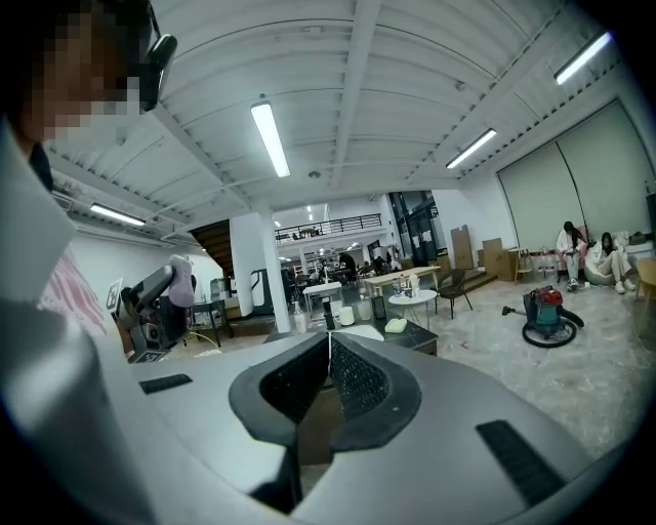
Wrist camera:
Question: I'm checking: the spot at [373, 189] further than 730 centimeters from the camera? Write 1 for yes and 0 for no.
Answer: 0

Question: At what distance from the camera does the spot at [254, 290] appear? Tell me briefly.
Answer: The distance from the camera to the spot at [254, 290] is 334.3 centimeters.

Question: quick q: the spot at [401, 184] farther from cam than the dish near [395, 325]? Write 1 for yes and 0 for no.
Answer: 1

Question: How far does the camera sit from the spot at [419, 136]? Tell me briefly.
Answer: The depth of the spot at [419, 136] is 194.4 centimeters.

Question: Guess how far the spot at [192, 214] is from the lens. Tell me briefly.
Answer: Relative to the camera, the spot at [192, 214] sits at a depth of 290.3 centimeters.

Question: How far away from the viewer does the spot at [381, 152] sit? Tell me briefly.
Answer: Looking through the camera, the spot at [381, 152] is about 234.5 centimeters away.

